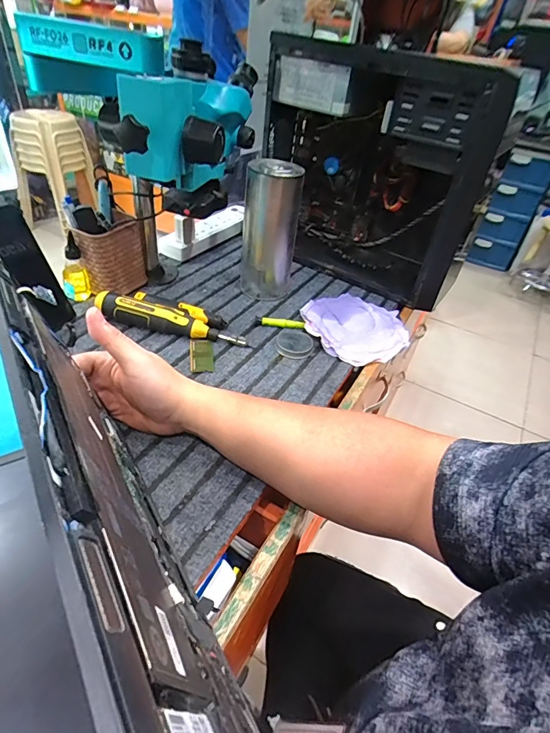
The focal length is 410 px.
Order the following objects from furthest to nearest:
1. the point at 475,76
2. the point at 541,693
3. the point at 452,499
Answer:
the point at 475,76 > the point at 452,499 > the point at 541,693

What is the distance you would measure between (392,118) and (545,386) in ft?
5.694

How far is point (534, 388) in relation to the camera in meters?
1.871

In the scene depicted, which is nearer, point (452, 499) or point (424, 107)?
point (452, 499)

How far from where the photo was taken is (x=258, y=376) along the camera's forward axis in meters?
0.545

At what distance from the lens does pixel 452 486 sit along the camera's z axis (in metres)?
0.334

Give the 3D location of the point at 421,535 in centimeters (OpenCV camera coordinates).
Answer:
(13.1, 15.1, 36.3)

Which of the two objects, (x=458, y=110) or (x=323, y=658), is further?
(x=458, y=110)

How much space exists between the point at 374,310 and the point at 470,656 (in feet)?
1.635

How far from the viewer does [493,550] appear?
29.5 centimetres

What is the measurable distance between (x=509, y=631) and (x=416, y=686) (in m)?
0.104

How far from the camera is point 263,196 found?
1.993ft

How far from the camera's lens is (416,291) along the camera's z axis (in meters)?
0.716

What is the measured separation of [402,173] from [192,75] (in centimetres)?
38.4

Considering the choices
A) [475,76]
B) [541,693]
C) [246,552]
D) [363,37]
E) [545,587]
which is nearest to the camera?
[541,693]

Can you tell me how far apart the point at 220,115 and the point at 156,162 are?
16.1 cm

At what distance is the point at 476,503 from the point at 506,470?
0.034 metres

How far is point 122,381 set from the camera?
38.4 cm

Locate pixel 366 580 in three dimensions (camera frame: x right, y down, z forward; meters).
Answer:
(0.140, 0.327, 0.621)

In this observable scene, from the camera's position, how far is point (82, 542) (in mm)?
138

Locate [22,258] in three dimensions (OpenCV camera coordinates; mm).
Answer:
(-331, -142, 535)

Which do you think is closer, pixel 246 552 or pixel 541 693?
pixel 541 693

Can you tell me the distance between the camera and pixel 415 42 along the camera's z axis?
142.1cm
